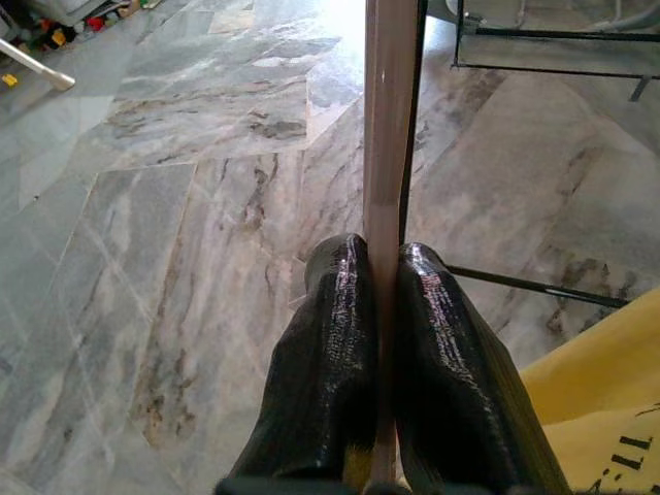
depth of the surface at [466, 312]: 67 mm
camera-to-surface at [85, 410] distance: 819 mm
greater camera distance (the surface at [67, 195], the surface at [21, 459]): the surface at [67, 195]
the surface at [302, 137] vs the surface at [625, 220] farther: the surface at [302, 137]
the surface at [56, 429] depth value: 811 mm
the surface at [67, 195] / the surface at [21, 459] distance: 638 mm
straight-line distance the surface at [302, 137] to the surface at [85, 410]: 773 mm
